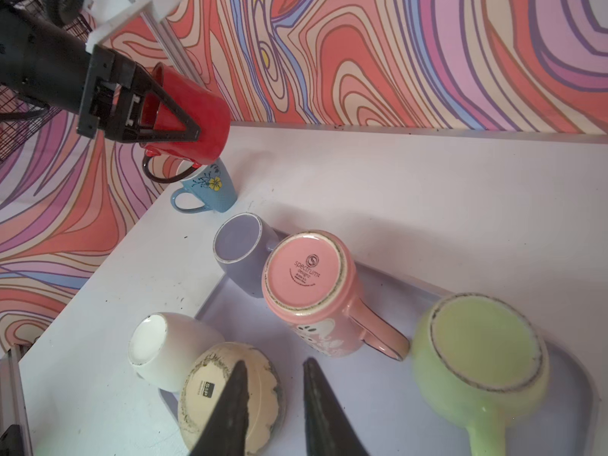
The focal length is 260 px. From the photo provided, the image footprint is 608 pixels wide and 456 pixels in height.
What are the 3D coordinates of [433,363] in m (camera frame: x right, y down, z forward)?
(0.084, 0.084, 0.181)

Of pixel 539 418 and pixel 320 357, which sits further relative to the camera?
pixel 320 357

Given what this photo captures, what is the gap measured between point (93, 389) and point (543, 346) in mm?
543

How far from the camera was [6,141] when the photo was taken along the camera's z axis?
1.339ft

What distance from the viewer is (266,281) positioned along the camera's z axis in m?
0.233

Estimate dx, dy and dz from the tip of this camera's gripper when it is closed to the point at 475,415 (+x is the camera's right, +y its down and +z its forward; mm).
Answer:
(115, 55, 75)

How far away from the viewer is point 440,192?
369 mm

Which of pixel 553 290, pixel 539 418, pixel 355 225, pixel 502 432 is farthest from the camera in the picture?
pixel 355 225

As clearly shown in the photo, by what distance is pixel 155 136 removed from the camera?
9.36 inches

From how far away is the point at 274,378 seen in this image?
0.252 metres

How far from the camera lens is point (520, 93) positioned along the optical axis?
1.229 ft

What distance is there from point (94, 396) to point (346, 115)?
64.1 cm

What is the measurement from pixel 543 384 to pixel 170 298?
449 mm

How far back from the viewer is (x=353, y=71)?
458 millimetres

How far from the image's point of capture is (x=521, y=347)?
168 millimetres

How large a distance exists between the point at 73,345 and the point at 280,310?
1.616ft

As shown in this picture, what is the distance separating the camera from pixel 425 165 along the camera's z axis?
40.2 centimetres

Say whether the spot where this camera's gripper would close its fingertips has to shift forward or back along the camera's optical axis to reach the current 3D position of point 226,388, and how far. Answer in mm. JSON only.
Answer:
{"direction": "back", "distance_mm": 19}

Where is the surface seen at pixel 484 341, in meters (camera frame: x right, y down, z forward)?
(0.111, 0.066, 0.175)

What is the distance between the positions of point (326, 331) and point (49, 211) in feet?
2.142

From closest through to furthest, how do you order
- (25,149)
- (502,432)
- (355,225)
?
(502,432), (355,225), (25,149)

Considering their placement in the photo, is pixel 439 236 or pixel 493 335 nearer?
pixel 493 335

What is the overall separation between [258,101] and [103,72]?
1.625 feet

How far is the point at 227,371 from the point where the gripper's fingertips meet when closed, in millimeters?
162

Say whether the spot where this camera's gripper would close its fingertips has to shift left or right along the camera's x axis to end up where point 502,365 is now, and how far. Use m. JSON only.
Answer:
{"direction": "right", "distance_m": 0.128}

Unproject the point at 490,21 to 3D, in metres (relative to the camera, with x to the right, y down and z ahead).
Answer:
(0.219, -0.231, 0.337)
